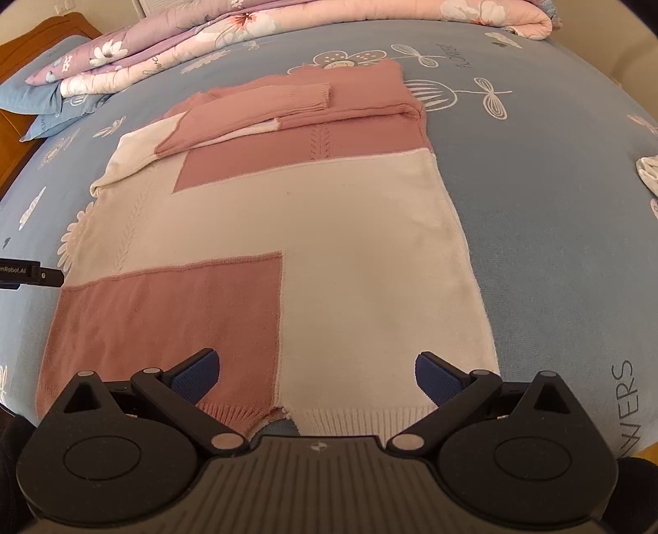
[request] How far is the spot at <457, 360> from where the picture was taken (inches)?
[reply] 7.0 inches
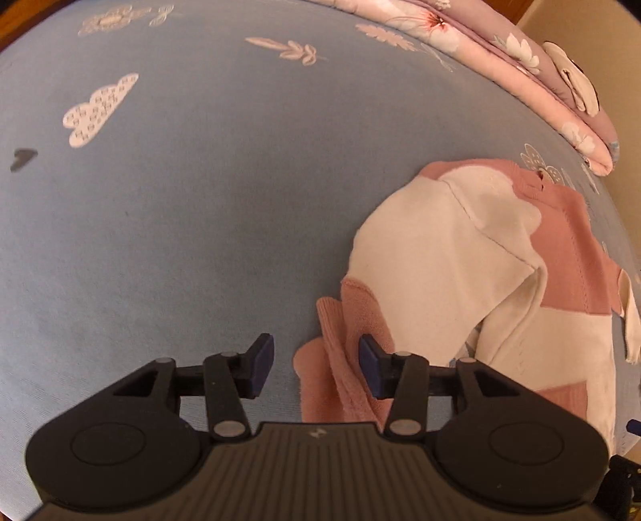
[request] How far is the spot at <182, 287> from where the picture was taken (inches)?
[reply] 7.8 inches
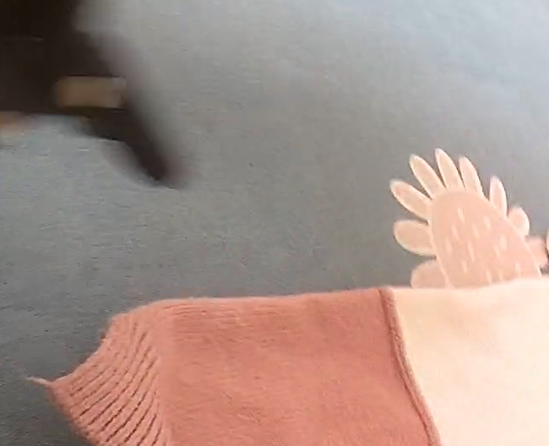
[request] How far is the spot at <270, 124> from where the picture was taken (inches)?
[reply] 13.4 inches
